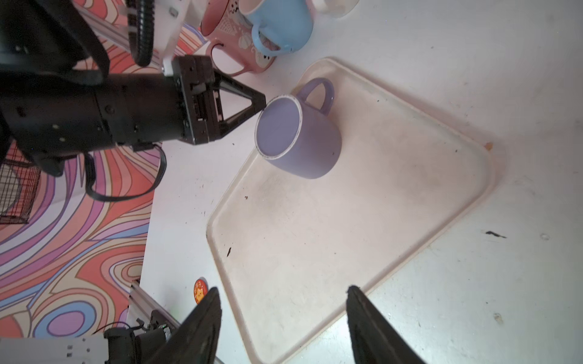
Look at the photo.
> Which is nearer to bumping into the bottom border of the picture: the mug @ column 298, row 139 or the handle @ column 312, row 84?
the mug
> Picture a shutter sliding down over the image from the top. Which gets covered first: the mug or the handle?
the handle
